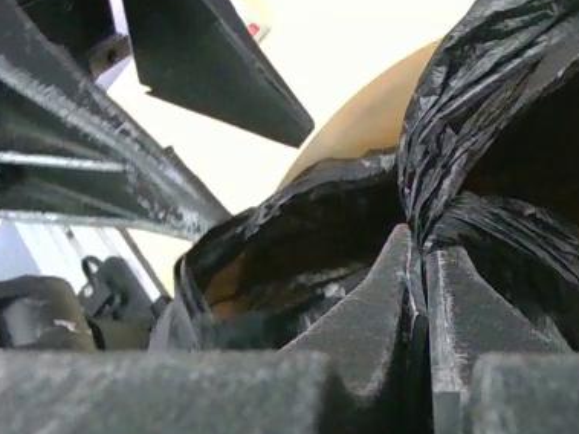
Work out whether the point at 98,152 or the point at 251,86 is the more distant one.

the point at 251,86

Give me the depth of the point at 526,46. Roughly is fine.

125 millimeters

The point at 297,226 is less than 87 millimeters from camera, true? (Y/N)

N

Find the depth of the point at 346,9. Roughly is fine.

570 millimeters

